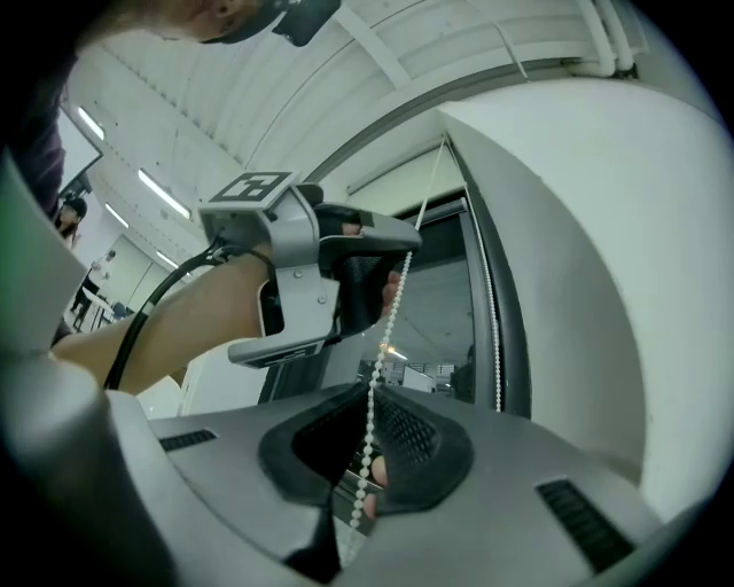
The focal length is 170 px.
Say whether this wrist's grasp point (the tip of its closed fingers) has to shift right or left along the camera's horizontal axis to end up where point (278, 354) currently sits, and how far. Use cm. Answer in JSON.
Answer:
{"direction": "left", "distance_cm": 5.5}

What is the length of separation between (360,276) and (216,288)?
11.7cm

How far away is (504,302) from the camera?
26.3 centimetres

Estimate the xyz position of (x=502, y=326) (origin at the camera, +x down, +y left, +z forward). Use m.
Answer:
(0.055, -0.227, 0.248)

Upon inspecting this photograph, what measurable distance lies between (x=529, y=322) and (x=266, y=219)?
342mm

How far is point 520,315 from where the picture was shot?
23.2 cm

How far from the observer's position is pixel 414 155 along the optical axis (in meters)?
0.868

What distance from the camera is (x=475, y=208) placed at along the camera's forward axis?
409mm

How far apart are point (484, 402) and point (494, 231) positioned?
0.358 meters

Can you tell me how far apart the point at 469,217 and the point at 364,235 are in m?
0.479

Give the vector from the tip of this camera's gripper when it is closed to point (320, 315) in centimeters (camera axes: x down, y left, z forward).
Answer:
(-3.8, 2.5, 0.6)

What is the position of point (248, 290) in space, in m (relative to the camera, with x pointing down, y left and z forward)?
(-0.002, 0.087, 0.111)

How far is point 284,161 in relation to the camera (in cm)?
127.5

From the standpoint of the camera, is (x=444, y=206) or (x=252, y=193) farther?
(x=444, y=206)

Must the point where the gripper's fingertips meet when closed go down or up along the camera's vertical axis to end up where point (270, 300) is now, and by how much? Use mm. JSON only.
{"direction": "up", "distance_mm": 48}

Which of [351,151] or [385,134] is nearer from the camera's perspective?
[385,134]

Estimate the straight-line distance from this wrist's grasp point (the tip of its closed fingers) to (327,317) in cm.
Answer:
4.3

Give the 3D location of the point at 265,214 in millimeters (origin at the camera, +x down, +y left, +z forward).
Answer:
(-56, 73, 107)

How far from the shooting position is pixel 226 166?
1.253 m

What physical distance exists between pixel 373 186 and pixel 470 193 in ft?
2.312

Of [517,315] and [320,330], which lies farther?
[517,315]

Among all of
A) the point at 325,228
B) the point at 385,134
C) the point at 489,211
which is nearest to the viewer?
the point at 325,228

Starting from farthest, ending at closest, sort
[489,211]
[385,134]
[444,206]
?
[385,134]
[444,206]
[489,211]

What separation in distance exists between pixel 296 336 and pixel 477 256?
0.427m

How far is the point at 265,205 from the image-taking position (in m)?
0.104

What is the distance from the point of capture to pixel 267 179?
4.69 inches

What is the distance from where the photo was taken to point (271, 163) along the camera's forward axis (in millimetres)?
1309
